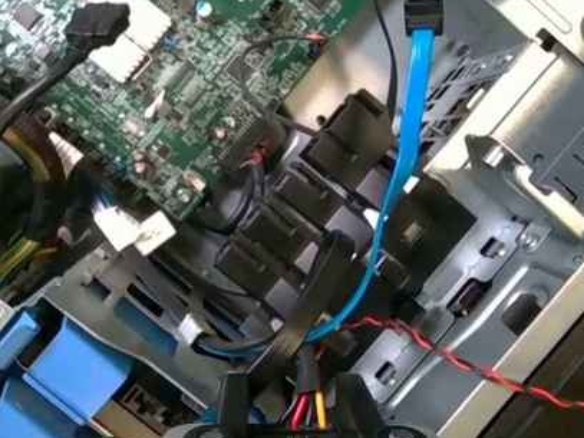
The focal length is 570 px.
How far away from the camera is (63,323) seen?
0.179 m

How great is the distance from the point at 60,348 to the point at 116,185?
0.338 ft

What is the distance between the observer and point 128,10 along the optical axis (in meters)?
0.233

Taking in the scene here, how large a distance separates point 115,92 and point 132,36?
33mm

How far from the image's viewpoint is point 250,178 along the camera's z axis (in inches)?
12.14

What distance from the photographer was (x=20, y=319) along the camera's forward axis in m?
0.176

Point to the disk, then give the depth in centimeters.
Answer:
(58, 379), 18.0 centimeters

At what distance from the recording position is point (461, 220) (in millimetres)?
246

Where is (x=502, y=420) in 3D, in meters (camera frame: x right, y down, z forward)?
(0.065, 0.062, 0.183)

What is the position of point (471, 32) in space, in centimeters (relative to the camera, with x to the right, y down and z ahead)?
(8.5, -8.9, 27.0)

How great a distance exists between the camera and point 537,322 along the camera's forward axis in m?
0.180

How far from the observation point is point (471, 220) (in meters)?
0.246

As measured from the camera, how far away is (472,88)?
10.39 inches

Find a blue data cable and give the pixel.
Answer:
(409, 112)

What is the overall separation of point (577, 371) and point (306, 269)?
10.7 cm

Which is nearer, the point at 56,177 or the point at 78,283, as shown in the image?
the point at 78,283

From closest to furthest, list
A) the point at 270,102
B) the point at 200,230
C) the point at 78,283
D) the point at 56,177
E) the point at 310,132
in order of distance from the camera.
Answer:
the point at 78,283 < the point at 56,177 < the point at 310,132 < the point at 270,102 < the point at 200,230

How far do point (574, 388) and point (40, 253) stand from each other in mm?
218

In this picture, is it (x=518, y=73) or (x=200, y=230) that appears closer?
(x=518, y=73)
